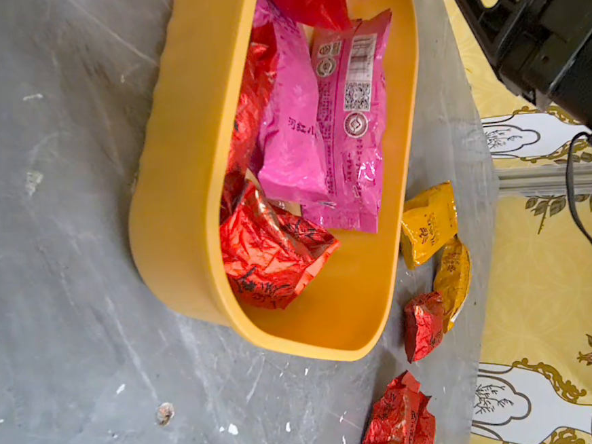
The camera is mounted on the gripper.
Q1. how far away is point (298, 275) from point (273, 148)
Give it in millimetres.
A1. 64 millimeters

Q2. Judging from the image, how far is point (178, 24) from point (339, 113), in millimetres?
A2. roughly 110 millimeters

Q3. Tell me how far into the scene point (298, 275) sits, measured from the camera. Give it in millimetres.
A3. 249 millimeters.

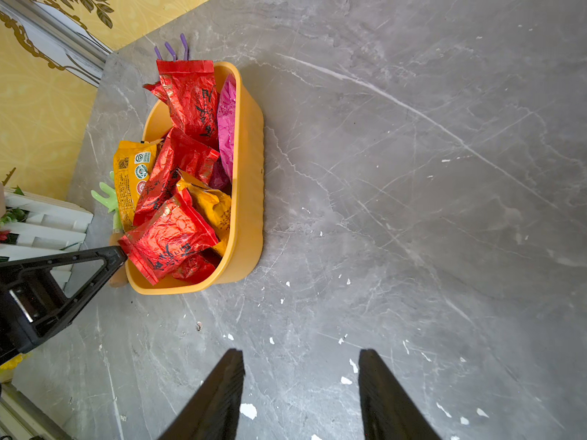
Q4. how far away is point (268, 274) from point (230, 341)
Give it in millimetres.
A4. 82 millimeters

Q5. Judging from the image, how far is point (154, 164) from point (199, 199), in millimetres?
A5. roughly 93 millimeters

Q6. Tell me how far into the scene point (199, 199) sits, measured from the camera. Give it in millimetres.
A6. 221 millimeters.

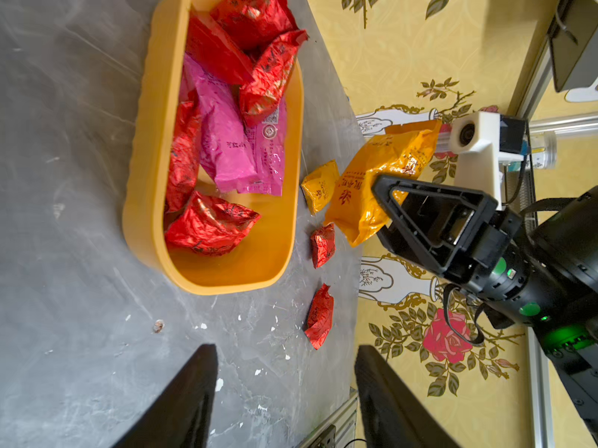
Q7. how far away is point (426, 332) from point (5, 269)
Give it in millimetres.
A7. 845 millimeters

Q8. Judging from the image, how far is point (291, 248) from point (301, 163), in millimetres?
A8. roughly 207 millimeters

Q9. Tell me how far into the scene point (539, 261) sits, measured from the camera. Give it in millimetres.
A9. 239 millimeters.

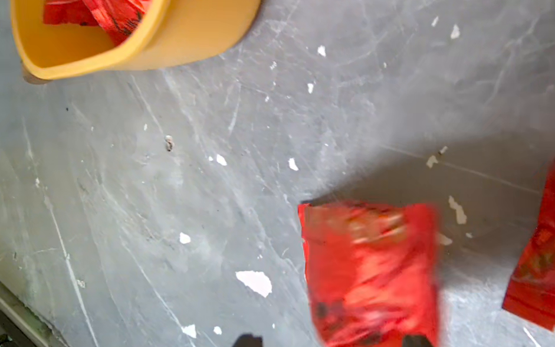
Q10. how far away is point (344, 150) from point (539, 37)
Give it in millimetres.
A10. 92 millimeters

Q11. Judging from the image, how far is point (60, 76) from point (23, 118), in millimetres?
A11. roughly 254 millimeters

Q12. Tell me how far into the scene point (300, 142) sits, measured from the camera. Give it in millimetres.
A12. 205 millimeters.

